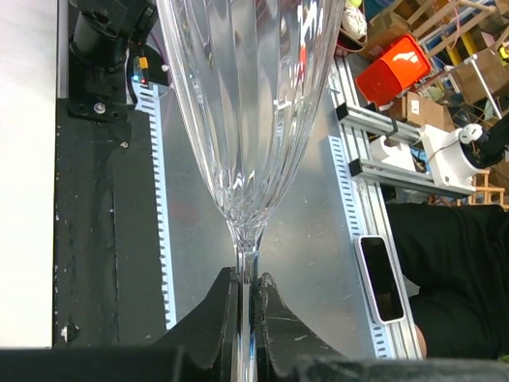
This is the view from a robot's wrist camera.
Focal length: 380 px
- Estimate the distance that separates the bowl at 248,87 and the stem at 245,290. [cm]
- Estimated: 6.3 centimetres.
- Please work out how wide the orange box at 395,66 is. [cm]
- 28.7 centimetres
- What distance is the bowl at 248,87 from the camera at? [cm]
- Approximately 8.8 centimetres.
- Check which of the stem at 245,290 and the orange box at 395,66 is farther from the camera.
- The orange box is further.
